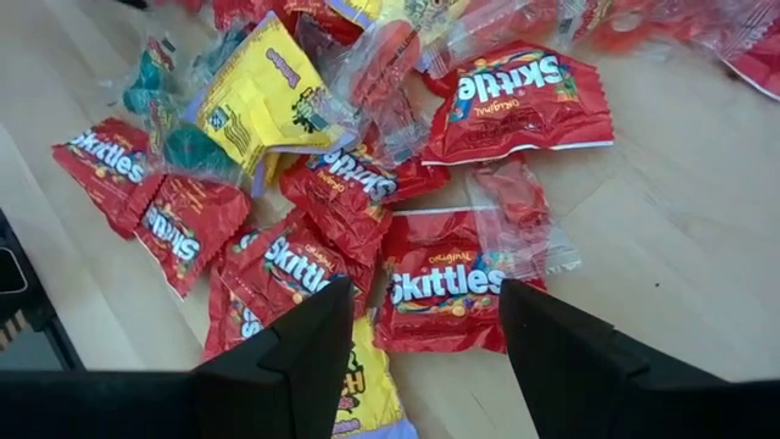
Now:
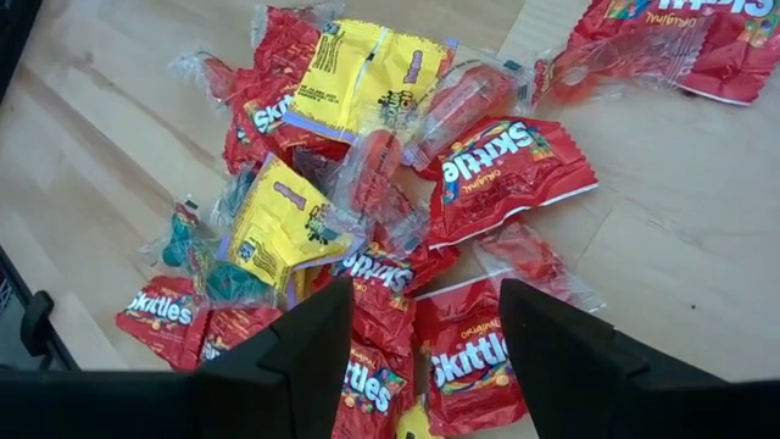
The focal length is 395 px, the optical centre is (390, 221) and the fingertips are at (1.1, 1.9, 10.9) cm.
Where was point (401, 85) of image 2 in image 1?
out of view
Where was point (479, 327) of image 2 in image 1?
[449, 256]
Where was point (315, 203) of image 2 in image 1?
[309, 84]
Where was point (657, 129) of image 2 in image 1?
[688, 104]
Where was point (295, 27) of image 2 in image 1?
out of view
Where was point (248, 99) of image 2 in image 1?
out of view
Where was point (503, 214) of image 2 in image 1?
[509, 148]
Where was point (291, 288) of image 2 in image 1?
[260, 171]
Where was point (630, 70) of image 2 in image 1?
[691, 29]
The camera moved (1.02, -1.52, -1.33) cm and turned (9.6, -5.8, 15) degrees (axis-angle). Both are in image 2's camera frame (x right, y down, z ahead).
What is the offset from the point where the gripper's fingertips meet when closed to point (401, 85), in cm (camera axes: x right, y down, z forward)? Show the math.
In image 1: out of view, so can't triangulate
Depth by eye ≈ 22.7 cm
Right of the camera = (x - centre x) · depth / focal length = (401 - 390) · 22.7 / 395 = 0.6 cm
Down from the camera = (y - centre y) · depth / focal length = (85 - 221) · 22.7 / 395 = -7.8 cm
Offset = (right, down, depth) - fingertips = (0.6, -7.8, 22.7) - (1.1, 1.9, 10.9) = (-0.5, -9.7, 11.8) cm
Between the fingers? no
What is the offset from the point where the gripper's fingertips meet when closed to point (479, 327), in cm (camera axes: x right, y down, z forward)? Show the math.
In image 1: (449, 256)
Lens distortion: small
Without the rotation = (449, 256) rotated by (-9.6, 5.8, -15) degrees = (509, 302)
Disparity in x = 509 - 479 = 30 px
Pixels from centre = 509 - 390 = 119 px
Depth = (focal length · move right - pixels from centre · move ahead) / disparity = (395 · 1.02 - 119 · (-1.33)) / 30 = (402.9 - (-158.27)) / 30 = 561.17 / 30 = 18.7 cm
Right of the camera = (x - centre x) · depth / focal length = (479 - 390) · 18.7 / 395 = 4.2 cm
Down from the camera = (y - centre y) · depth / focal length = (327 - 221) · 18.7 / 395 = 5.0 cm
Offset = (right, down, depth) - fingertips = (4.2, 5.0, 18.7) - (1.1, 1.9, 10.9) = (3.1, 3.1, 7.8) cm
Between the fingers? no
